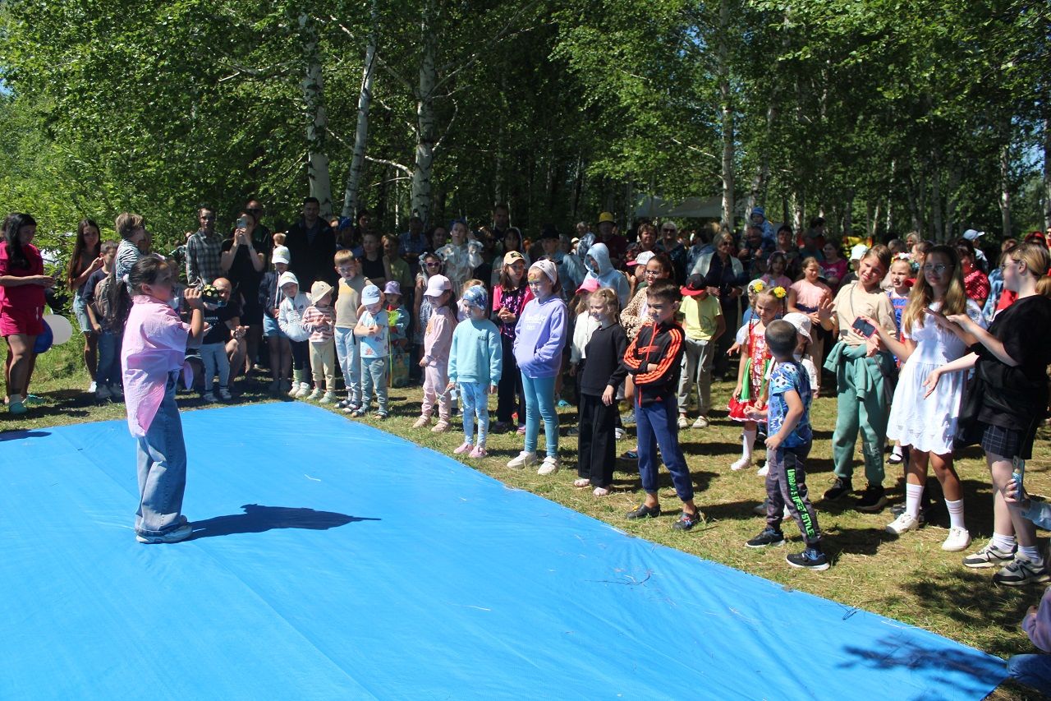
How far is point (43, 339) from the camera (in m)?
9.656
